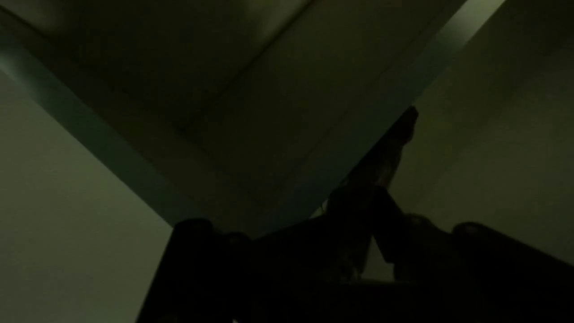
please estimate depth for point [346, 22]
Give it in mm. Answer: About 553 mm.
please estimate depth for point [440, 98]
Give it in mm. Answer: About 555 mm.
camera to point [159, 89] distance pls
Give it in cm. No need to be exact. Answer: About 36 cm.
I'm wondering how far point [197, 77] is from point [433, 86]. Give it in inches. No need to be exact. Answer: About 15 in.
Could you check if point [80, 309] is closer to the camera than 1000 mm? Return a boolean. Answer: True
